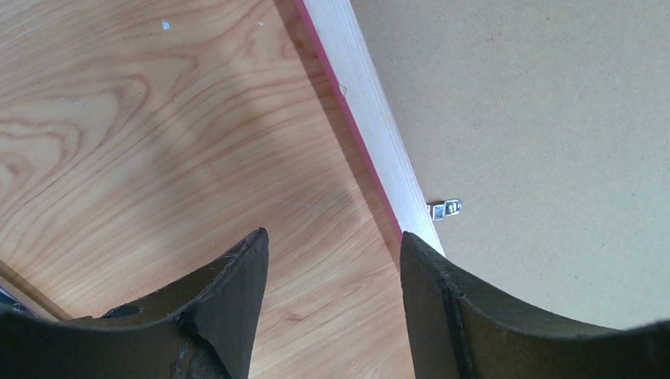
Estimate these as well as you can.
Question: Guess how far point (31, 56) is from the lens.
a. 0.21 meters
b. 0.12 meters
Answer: b

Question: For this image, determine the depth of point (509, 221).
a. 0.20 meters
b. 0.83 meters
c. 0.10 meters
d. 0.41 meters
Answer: a

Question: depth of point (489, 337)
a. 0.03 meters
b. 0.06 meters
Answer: b

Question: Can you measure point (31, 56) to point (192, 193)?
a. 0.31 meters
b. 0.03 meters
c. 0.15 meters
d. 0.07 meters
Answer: d

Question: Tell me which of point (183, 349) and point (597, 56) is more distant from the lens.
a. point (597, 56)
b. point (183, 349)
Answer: a

